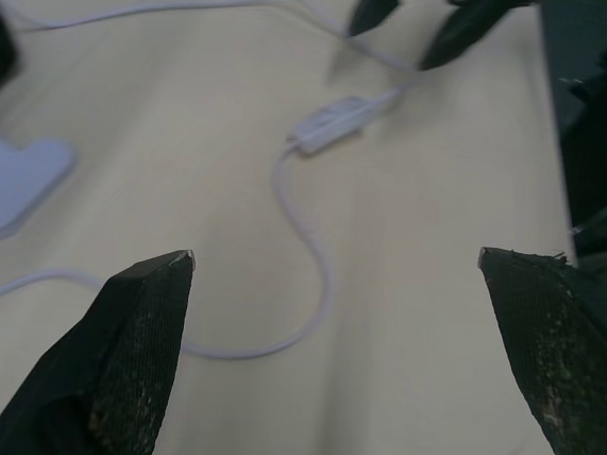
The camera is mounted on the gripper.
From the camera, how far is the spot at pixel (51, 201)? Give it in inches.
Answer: 10.1 inches
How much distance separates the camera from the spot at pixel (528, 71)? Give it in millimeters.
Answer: 353 millimeters
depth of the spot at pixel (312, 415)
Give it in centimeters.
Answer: 19.3 centimeters
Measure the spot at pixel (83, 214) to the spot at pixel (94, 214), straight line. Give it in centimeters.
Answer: 0.6 centimeters
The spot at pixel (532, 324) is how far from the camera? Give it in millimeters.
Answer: 81 millimeters
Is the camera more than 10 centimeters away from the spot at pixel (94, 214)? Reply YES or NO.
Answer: YES
